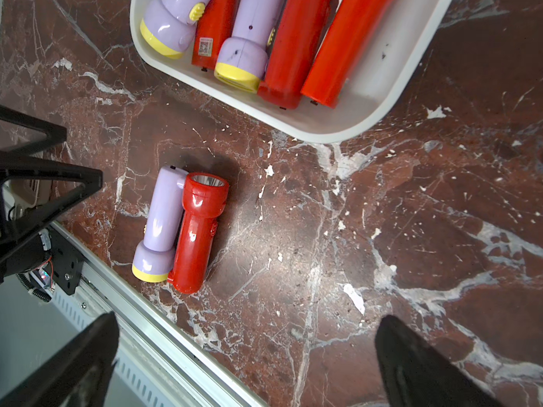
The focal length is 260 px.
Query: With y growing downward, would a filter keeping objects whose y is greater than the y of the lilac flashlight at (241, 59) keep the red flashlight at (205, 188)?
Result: Yes
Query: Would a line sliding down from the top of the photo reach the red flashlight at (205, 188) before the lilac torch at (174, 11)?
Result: No
